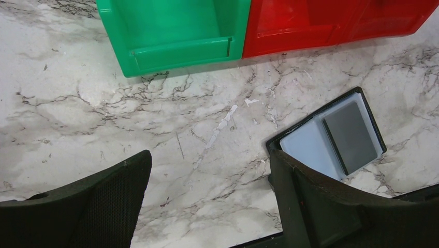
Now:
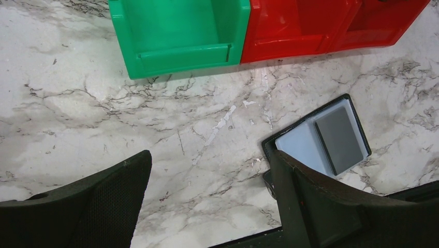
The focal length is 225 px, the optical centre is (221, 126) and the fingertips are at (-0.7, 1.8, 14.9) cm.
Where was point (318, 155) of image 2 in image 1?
[327, 153]
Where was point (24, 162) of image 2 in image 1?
[21, 172]
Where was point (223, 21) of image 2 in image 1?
[223, 13]
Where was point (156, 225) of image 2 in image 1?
[158, 231]
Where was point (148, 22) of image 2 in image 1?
[141, 20]
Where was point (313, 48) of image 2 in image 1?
[323, 40]
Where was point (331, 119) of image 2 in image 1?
[341, 115]
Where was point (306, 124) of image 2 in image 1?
[314, 121]
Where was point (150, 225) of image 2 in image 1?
[152, 231]
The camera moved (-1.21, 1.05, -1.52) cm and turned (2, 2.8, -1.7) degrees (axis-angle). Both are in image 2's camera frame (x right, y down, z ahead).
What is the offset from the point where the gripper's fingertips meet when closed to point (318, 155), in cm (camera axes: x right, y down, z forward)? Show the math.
Same point in image 1: (327, 153)
Lens distortion: small
Without the rotation = (327, 153) rotated by (-2, -2.8, 1.7) degrees = (313, 163)
Disparity in y = 163 − 155 = 8 px, too small to triangulate
Depth by eye ≈ 31.0 cm
Right of the camera = (x − centre x) × depth / focal length = (318 − 221) × 31.0 / 225 = 13.4 cm
Down from the camera = (y − centre y) × depth / focal length = (155 − 126) × 31.0 / 225 = 4.0 cm
Offset = (right, down, depth) − fingertips = (13.4, 4.0, 31.0) − (-0.7, 1.8, 14.9) = (14.1, 2.2, 16.1) cm
Is that point where the fingertips would close? no
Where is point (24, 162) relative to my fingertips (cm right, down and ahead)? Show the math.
Same point in image 1: (21, 172)
Lens distortion: small
Without the rotation = (21, 172) rotated by (-2, -2.8, 1.7) degrees = (-3, 176)
Disparity in x = -3 − 24 = -27 px
Pixels from centre = -3 − 221 = -224 px
Depth = (focal length × move right − pixels from centre × move ahead) / disparity = (225 × (-1.21) − (-224) × (-1.52)) / (-27) = (-272.25 − 340.48) / (-27) = -612.73 / (-27) = 22.7 cm
Right of the camera ≈ -20.1 cm
Down from the camera ≈ 3.6 cm
Offset = (right, down, depth) − fingertips = (-20.1, 3.6, 22.7) − (-0.7, 1.8, 14.9) = (-19.4, 1.8, 7.8) cm
Is that point where the fingertips would close? no
